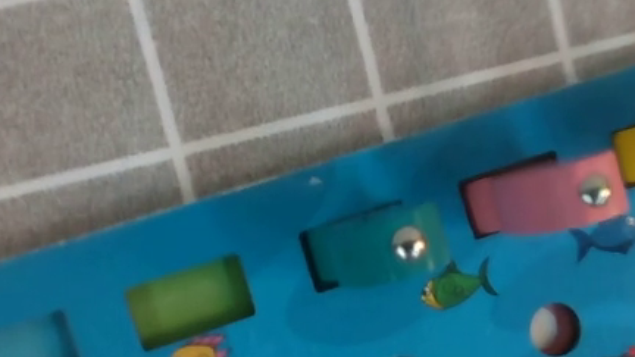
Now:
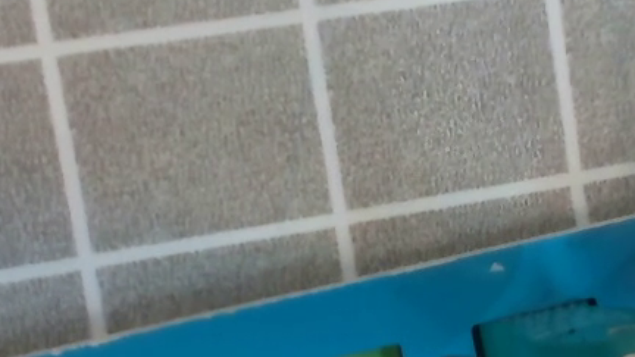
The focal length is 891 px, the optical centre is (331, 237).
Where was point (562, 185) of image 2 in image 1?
[368, 108]
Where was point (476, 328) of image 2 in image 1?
[303, 235]
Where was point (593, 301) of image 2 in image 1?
[399, 203]
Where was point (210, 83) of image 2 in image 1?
[48, 42]
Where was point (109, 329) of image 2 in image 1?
out of view
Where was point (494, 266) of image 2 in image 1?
[313, 180]
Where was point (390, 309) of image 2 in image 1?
[224, 223]
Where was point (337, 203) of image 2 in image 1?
[172, 138]
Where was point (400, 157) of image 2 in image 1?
[226, 95]
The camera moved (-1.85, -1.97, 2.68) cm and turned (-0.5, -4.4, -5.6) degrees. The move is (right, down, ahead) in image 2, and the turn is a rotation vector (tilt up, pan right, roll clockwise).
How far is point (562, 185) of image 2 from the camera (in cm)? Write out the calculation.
Same point in image 1: (368, 108)
Lens distortion: small
Without the rotation = (368, 108) rotated by (0.5, 4.4, 5.6) degrees = (450, 107)
Shift in x = 450 - 562 = -112 px
Pixels from centre = 450 - 331 = 119 px
Depth = (focal length * move right - pixels from centre * move ahead) / shift = (891 * (-1.85) - 119 * 2.68) / (-112) = (-1648.35 - 318.92) / (-112) = -1967.27 / (-112) = 17.6 cm
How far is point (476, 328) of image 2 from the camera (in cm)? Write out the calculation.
Same point in image 1: (303, 235)
Lens distortion: small
Without the rotation = (303, 235) rotated by (0.5, 4.4, 5.6) degrees = (372, 228)
Shift in x = 372 - 476 = -104 px
Pixels from centre = 372 - 331 = 41 px
Depth = (focal length * move right - pixels from centre * move ahead) / shift = (891 * (-1.85) - 41 * 2.68) / (-104) = (-1648.35 - 109.88) / (-104) = -1758.23 / (-104) = 16.9 cm
